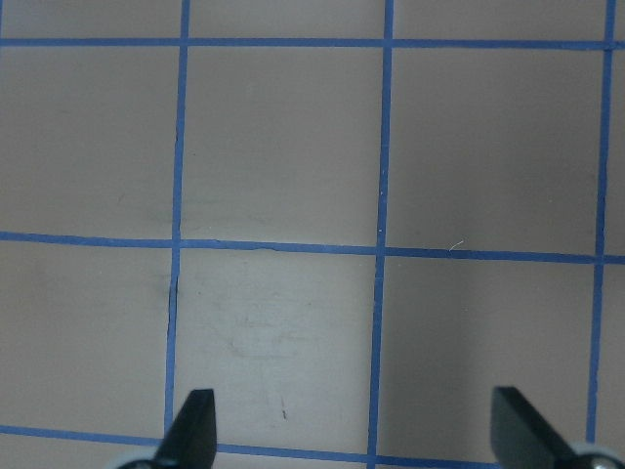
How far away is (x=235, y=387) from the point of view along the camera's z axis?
0.531m

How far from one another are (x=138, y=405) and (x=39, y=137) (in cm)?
34.8

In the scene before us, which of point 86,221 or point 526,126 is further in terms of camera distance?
point 86,221

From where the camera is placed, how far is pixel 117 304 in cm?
54.3

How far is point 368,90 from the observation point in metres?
0.522

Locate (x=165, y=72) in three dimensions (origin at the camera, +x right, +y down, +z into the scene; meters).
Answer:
(-0.181, -0.192, 0.540)

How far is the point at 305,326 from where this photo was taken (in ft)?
1.725

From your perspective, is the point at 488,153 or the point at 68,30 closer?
the point at 488,153

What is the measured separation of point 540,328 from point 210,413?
1.527 ft

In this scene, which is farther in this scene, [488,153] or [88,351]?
[88,351]

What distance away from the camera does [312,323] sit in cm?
52.5

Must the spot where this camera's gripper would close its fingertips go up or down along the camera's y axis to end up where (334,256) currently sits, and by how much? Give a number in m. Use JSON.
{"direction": "up", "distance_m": 0.032}

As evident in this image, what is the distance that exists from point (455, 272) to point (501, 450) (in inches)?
15.33

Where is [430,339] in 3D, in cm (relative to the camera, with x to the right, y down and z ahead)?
(12.9, 12.1, 51.5)

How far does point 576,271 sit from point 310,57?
0.388 metres

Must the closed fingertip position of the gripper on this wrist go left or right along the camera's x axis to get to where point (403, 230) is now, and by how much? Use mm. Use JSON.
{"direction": "right", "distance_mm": 88}

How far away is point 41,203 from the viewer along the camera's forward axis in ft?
1.806

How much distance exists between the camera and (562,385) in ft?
1.651

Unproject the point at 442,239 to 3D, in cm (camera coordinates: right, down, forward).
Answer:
(14.3, 0.7, 51.4)

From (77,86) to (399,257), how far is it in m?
0.439

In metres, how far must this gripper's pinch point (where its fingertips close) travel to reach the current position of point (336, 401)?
0.387

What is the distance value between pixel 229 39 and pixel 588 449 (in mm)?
621

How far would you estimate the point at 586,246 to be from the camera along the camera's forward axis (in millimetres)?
502

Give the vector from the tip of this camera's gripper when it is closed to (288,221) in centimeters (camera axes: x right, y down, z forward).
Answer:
(-4.5, -7.3, 36.7)

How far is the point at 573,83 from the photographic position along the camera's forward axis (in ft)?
1.654
